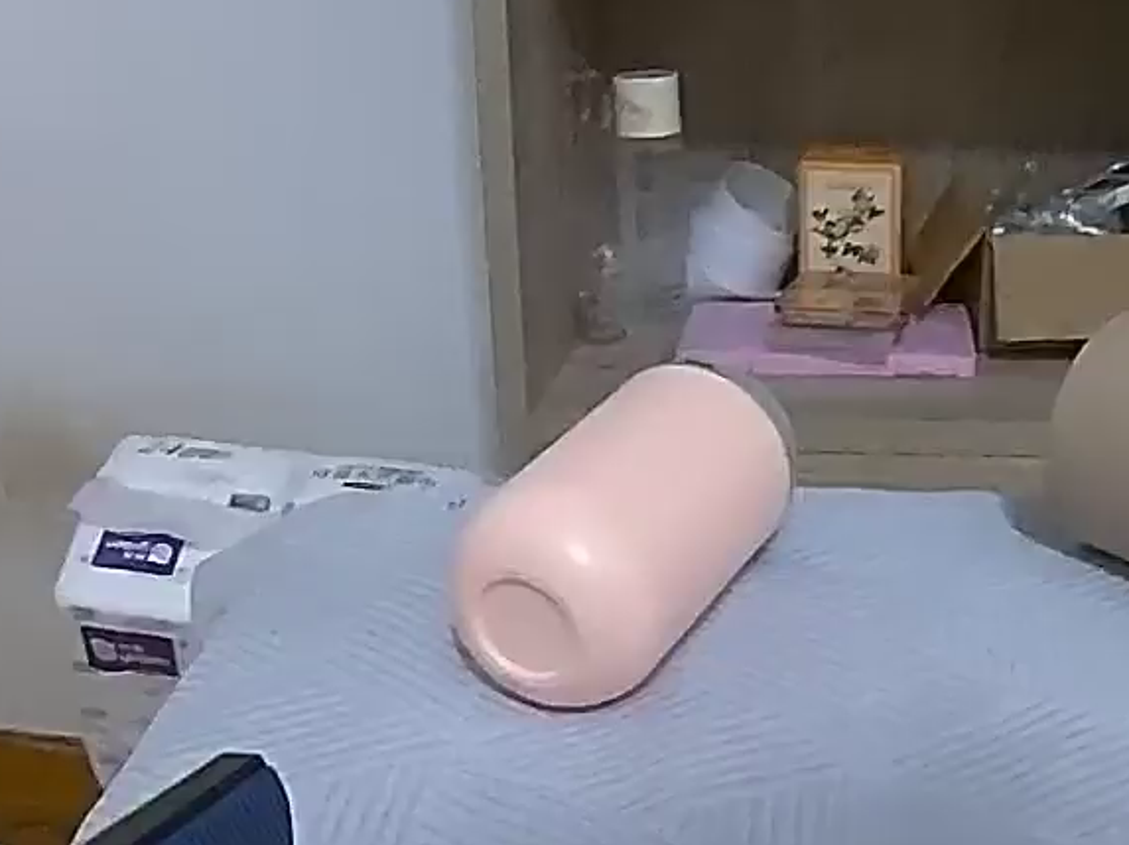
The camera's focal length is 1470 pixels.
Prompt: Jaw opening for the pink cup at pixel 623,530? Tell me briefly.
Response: The pink cup at pixel 623,530 is roughly 6.0 cm across.

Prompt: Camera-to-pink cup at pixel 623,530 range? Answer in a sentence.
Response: The z-distance from the camera to the pink cup at pixel 623,530 is 36.7 cm.

